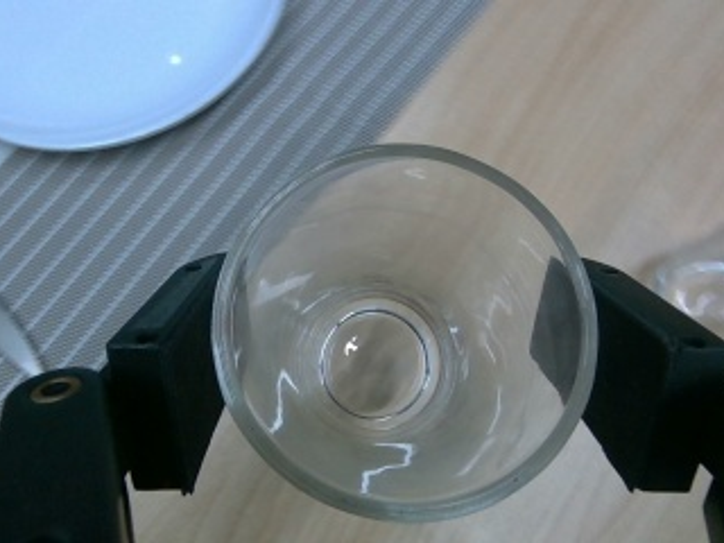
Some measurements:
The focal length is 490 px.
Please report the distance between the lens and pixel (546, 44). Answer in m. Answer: 0.258
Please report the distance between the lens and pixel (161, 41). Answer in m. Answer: 0.262
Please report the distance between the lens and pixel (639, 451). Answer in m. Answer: 0.078
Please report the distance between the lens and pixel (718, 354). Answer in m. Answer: 0.071
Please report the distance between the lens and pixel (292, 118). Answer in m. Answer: 0.250
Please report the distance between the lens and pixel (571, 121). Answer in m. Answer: 0.246
